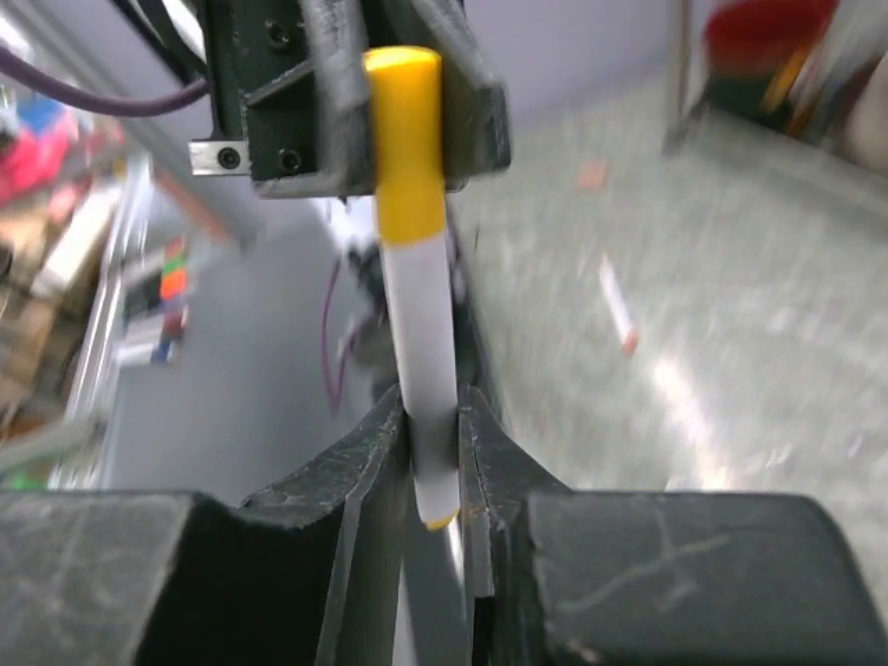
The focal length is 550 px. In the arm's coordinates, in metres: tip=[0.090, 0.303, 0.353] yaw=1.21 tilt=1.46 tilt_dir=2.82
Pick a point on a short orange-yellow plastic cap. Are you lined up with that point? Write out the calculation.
Short orange-yellow plastic cap: at (404, 139)
Spot straight below the gripper: (609, 582)
Offset right in the image ≈ 0.027 m (measured in the arm's xy plane; from this camera angle, the point appears left of the landing spot)
Offset up in the image ≈ 0.006 m
Image right, in the arm's axes = (cos(yaw), sin(yaw)) = (cos(1.21), sin(1.21)) = (0.353, 0.936)
Image up, in the arm's axes = (-sin(yaw), cos(yaw)) = (-0.936, 0.353)
Move = offset right × image right + offset up × image up = 0.027 × (0.353, 0.936) + 0.006 × (-0.936, 0.353) = (0.004, 0.027) m
Goal = tip + move = (0.090, 0.303) + (0.004, 0.027) = (0.094, 0.330) m
Length of the move = √(0.004² + 0.027²) = 0.027 m
Lined up (within 0.02 m)? 0.027 ≥ 0.02, so no
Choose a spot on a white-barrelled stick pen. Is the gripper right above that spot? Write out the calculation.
White-barrelled stick pen: at (421, 347)
Spot straight below the gripper: (609, 582)
Offset right in the image ≈ 0.012 m (measured in the arm's xy plane; from this camera angle, the point appears left of the landing spot)
Offset up in the image ≈ -0.006 m (measured in the arm's xy plane; from this camera angle, the point appears above the landing spot)
Image right, in the arm's axes = (cos(yaw), sin(yaw)) = (cos(1.21), sin(1.21)) = (0.353, 0.936)
Image up, in the arm's axes = (-sin(yaw), cos(yaw)) = (-0.936, 0.353)
Move = offset right × image right + offset up × image up = 0.012 × (0.353, 0.936) + (-0.006) × (-0.936, 0.353) = (0.010, 0.009) m
Goal = tip + move = (0.090, 0.303) + (0.010, 0.009) = (0.100, 0.312) m
Length of the move = √(0.010² + 0.009²) = 0.013 m
Lined up (within 0.02 m)? 0.013 < 0.02, so yes
